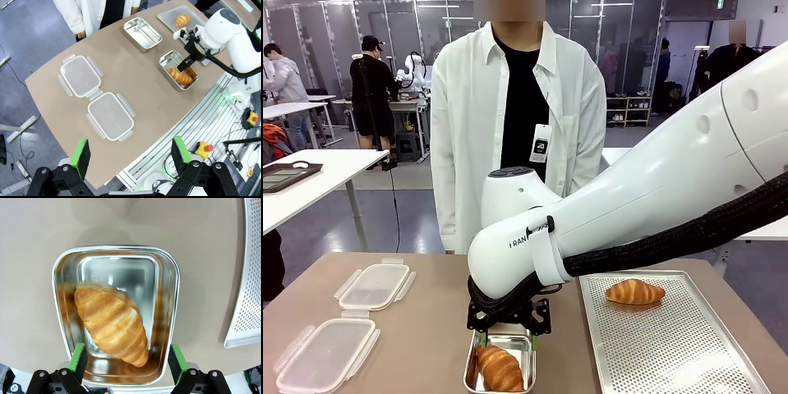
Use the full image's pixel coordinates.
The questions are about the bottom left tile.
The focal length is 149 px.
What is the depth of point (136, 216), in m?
0.163
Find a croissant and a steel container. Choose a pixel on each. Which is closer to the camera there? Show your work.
Croissant: pixel (112, 324), depth ≈ 17.4 cm
Steel container: pixel (175, 279), depth ≈ 13.5 cm
Depths: 13.5 < 17.4
Closer to the camera: steel container
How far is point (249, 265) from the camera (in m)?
0.179
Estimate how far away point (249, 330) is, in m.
0.229
